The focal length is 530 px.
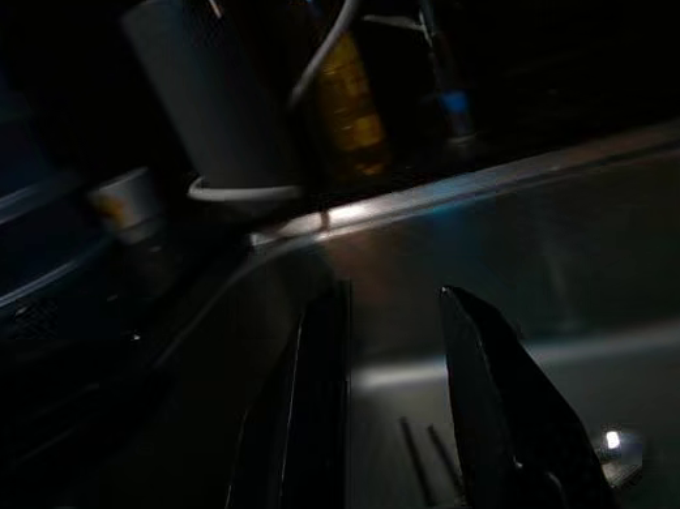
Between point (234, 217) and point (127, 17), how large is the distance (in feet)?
0.732

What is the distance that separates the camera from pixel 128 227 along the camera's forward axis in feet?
2.143

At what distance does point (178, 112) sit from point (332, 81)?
6.31 inches

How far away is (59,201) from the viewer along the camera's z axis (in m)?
0.626

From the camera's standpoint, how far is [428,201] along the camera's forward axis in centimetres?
50.2

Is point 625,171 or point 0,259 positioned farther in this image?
point 0,259

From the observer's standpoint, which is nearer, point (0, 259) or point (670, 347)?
point (670, 347)

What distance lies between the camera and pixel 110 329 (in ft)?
1.354

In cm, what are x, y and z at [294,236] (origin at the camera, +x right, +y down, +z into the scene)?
(-4.8, -1.9, 55.4)

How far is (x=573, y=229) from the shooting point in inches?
18.24

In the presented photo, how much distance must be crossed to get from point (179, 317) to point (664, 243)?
0.421m

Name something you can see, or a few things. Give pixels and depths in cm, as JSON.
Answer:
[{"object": "cutlery", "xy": [618, 443], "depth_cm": 42.1}]

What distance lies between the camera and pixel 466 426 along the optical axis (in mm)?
81

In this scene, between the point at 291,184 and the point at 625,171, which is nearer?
the point at 625,171

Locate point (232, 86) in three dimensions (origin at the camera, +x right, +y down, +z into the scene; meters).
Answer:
(-0.105, -0.165, 0.509)

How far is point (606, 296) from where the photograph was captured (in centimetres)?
47.8

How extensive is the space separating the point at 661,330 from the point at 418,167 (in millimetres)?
267

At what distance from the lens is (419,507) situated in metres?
0.447
